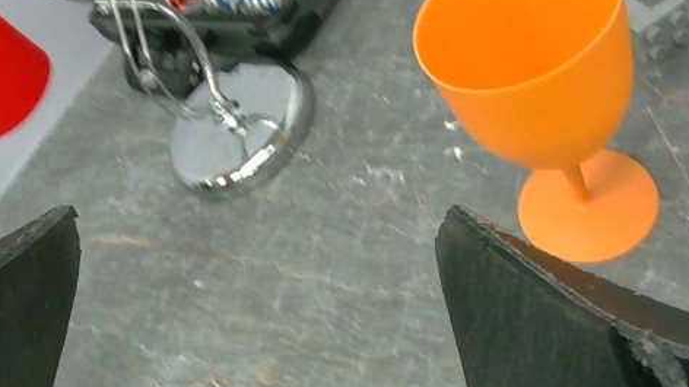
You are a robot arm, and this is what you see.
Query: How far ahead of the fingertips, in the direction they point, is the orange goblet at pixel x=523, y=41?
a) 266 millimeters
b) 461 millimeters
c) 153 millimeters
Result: c)
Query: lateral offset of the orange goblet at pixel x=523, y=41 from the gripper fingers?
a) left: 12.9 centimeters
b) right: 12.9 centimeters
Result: b)
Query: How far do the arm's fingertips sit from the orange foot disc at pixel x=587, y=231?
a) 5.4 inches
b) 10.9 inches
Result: b)
